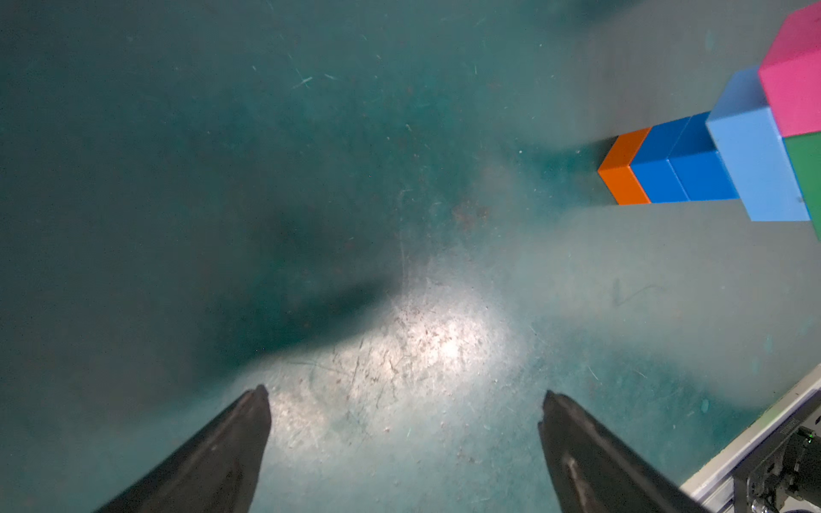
What move in the gripper's own frame would carry the fingertips to the orange brick? I need it in millimetres. Roughly is fine.
=> Right by 126 mm / up by 50 mm / forward by 107 mm.
how far sideways is the blue bricks from the tool tip
I need it in millimetres. Roughly is fine.
=> Right by 136 mm.
fingertips to the blue bricks, forward component along the tool axis only? I need it in millimetres. Roughly is fine.
=> 83 mm.
